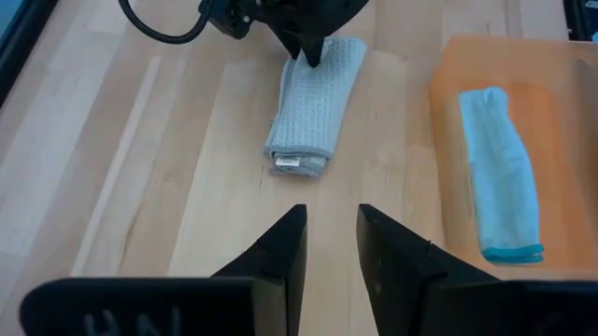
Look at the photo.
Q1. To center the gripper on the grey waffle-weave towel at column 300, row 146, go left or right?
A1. left

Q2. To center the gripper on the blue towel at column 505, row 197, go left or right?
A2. right

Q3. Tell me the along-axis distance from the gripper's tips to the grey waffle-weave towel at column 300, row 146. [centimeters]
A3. 21.6

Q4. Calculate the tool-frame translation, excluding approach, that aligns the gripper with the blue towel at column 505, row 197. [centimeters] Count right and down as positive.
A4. (20.5, 7.9)

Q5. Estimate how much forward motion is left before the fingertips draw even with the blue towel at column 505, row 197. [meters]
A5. 0.193

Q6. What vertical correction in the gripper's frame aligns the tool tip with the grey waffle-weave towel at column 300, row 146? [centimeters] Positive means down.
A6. 3.0

